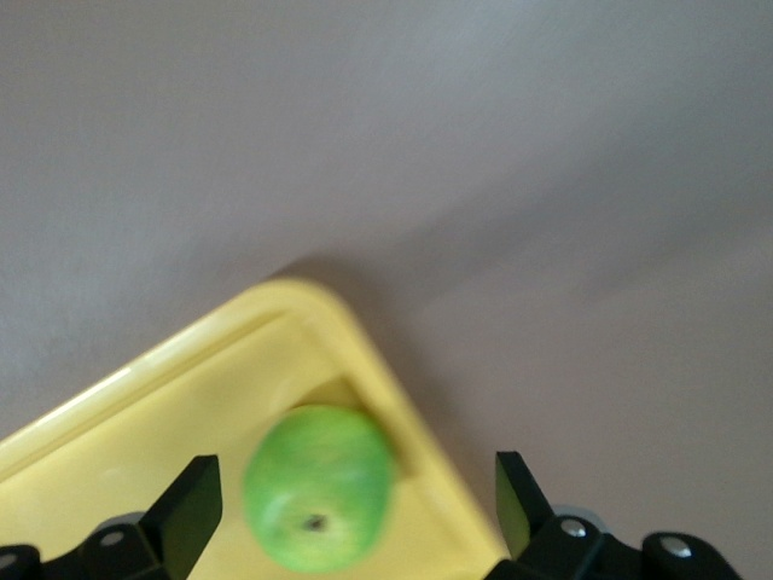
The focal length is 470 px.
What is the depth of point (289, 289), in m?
0.225
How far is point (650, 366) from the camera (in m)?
0.267
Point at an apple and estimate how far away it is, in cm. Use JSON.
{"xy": [320, 488], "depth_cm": 22.3}
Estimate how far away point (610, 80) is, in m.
0.223
